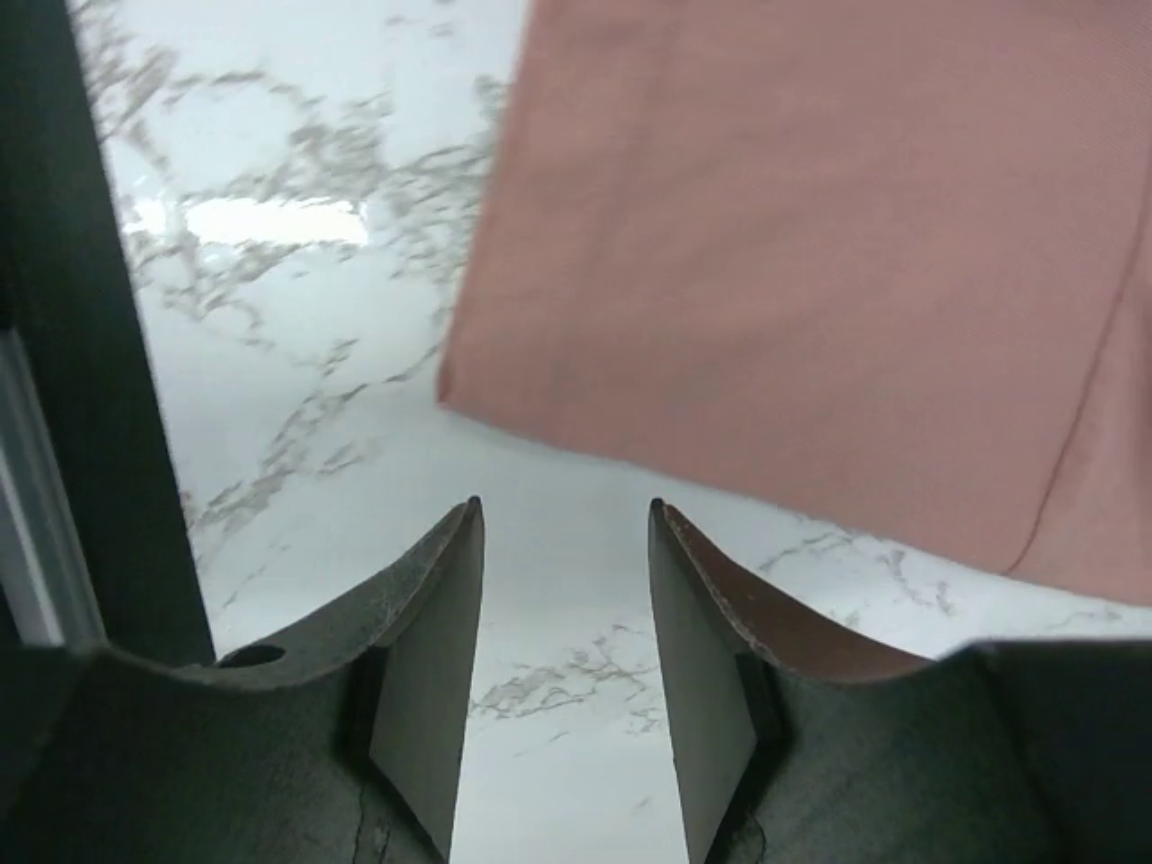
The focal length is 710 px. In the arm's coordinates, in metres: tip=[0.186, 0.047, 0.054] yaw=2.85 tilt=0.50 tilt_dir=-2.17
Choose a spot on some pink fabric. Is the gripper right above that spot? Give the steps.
Pink fabric: at (810, 256)
Spot straight below the gripper: (536, 446)
Gap right in the image: about 0.072 m
Gap up in the image: about 0.049 m
Image right, in the arm's axes = (cos(yaw), sin(yaw)) = (cos(2.85), sin(2.85)) = (-0.958, 0.287)
Image up, in the arm's axes = (-sin(yaw), cos(yaw)) = (-0.287, -0.958)
Move = gap right * image right + gap up * image up = 0.072 * (-0.958, 0.287) + 0.049 * (-0.287, -0.958) = (-0.083, -0.026) m
Target = tip + move = (0.186, 0.047) + (-0.083, -0.026) = (0.103, 0.021) m
Length of the move = sqrt((-0.083)^2 + (-0.026)^2) = 0.087 m
Lined up (within 0.02 m)? 0.087 >= 0.02, so no
